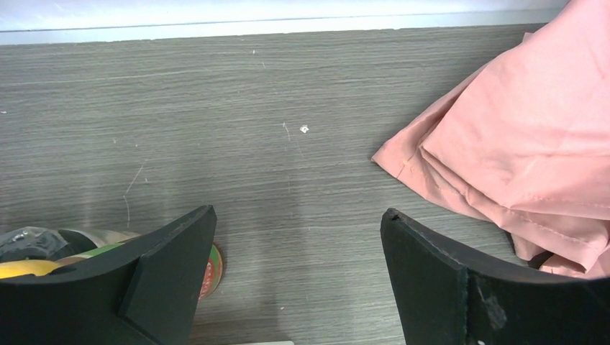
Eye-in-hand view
Estimate how far the spot at pixel 465,253 lies from the spot at pixel 150,72 in the physical scene. Answer in cm.
=> 31.8 centimetres.
Estimate how far the spot at pixel 204,83 lies from the spot at pixel 178,279 in the physical scene. Answer in cm.
=> 24.1 centimetres.
Estimate how far the spot at pixel 460,23 lies from the spot at pixel 308,244 in the physical scene. Answer in cm.
=> 28.5 centimetres.
the spot at pixel 178,279 vs the spot at pixel 65,131, which is further away
=> The spot at pixel 65,131.
Distance of the spot at pixel 150,72 from the lens (cm)?
=> 30.6 centimetres.
Is the spot at pixel 460,23 nearer the camera than the spot at pixel 308,244, or is it the reverse?
=> The spot at pixel 308,244.
Pick the farther one: the spot at pixel 465,253 or the spot at pixel 204,83.
=> The spot at pixel 204,83.
